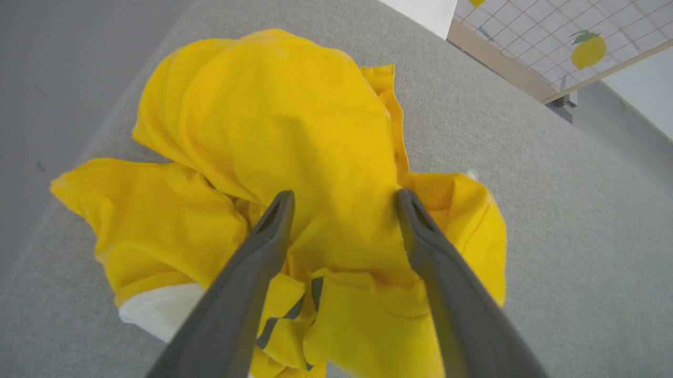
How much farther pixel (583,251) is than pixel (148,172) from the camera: 0.090 meters.
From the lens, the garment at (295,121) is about 0.116 meters away.
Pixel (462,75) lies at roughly 0.263 meters from the camera.
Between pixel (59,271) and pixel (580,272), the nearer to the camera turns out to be pixel (59,271).
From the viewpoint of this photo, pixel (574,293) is 0.228 meters away.
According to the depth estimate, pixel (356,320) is 0.101 meters from the camera.
